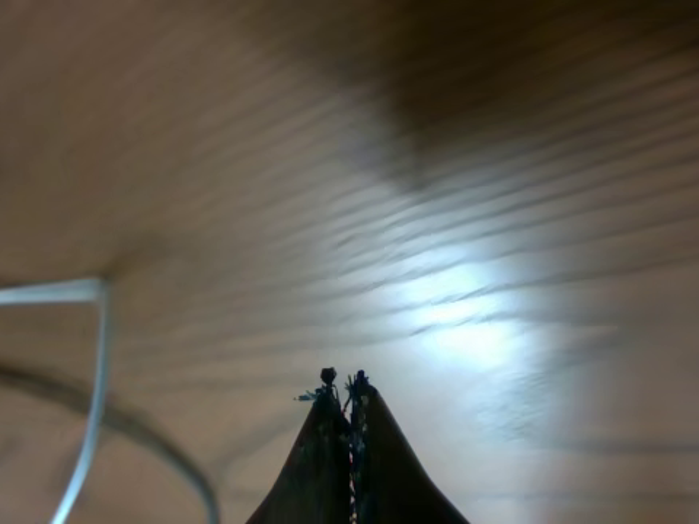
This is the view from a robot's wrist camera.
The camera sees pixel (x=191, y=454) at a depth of 0.213 meters.
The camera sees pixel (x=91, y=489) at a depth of 0.246 meters.
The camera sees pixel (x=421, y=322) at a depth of 0.154 meters.
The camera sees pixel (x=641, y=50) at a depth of 0.109 meters.
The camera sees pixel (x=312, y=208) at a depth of 0.144 meters.
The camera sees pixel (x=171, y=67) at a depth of 0.133 meters.
